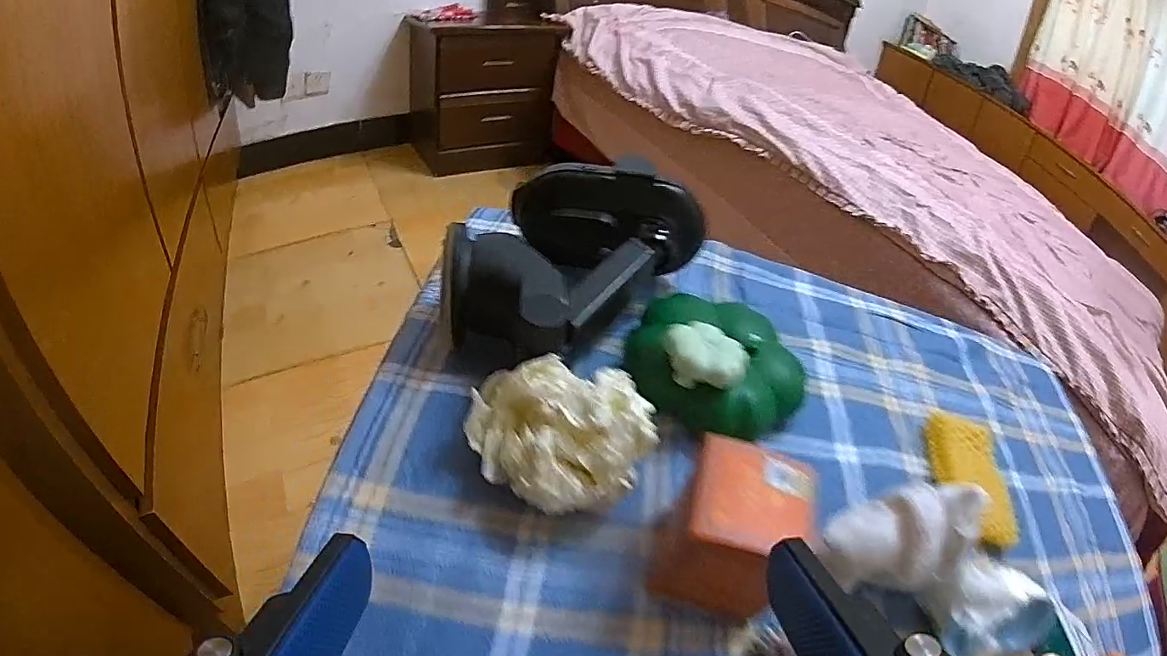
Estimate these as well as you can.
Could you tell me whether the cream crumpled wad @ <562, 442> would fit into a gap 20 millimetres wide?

No

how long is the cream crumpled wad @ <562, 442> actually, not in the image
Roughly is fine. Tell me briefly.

71 millimetres end to end.

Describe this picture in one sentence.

Several objects, including a black stand-like device, a crumpled cream wad, a green lobed object, an orange box and a yellow item, sit on a checked cloth beside a bed with a pink cover.

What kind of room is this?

A bedroom

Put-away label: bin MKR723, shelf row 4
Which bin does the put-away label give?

The label gives bin MKR723.

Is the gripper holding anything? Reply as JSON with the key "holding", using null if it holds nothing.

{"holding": null}

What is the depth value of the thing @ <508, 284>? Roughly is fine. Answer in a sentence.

I'd estimate 226 millimetres.

